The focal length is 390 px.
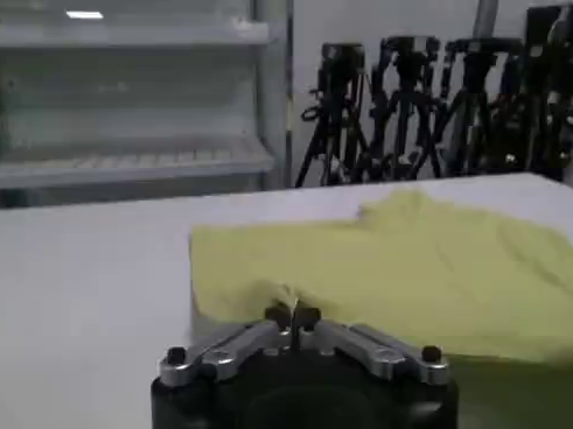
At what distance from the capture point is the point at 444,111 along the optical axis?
157.4 centimetres

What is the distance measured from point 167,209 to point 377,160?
93.8cm

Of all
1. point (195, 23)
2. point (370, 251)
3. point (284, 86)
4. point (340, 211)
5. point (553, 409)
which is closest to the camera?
point (553, 409)

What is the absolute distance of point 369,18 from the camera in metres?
1.657

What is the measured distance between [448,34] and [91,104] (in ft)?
5.138

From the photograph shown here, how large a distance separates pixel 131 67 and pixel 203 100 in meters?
0.270

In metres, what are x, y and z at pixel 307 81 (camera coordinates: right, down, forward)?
(0.089, -0.578, 1.672)

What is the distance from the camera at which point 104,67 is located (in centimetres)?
128.4

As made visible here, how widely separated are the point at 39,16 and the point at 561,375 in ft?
5.147

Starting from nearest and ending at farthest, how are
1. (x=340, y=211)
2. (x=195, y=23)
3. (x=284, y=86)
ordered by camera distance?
(x=340, y=211) → (x=284, y=86) → (x=195, y=23)

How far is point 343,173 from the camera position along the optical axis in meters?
1.284

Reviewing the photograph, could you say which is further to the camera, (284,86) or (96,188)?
(96,188)

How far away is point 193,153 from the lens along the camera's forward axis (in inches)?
47.89

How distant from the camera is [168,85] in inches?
53.22

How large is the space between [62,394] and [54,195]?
127.1cm

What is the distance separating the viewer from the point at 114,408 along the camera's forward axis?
0.967 ft

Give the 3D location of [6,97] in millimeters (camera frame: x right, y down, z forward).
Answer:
(-955, -400, 1251)

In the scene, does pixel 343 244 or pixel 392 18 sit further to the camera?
pixel 392 18

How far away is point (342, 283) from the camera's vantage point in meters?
0.424

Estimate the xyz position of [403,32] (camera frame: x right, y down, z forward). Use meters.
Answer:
(0.514, -0.808, 1.726)

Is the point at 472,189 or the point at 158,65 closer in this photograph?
the point at 472,189

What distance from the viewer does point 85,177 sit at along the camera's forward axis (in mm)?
1066

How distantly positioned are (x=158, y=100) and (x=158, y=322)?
1152 millimetres
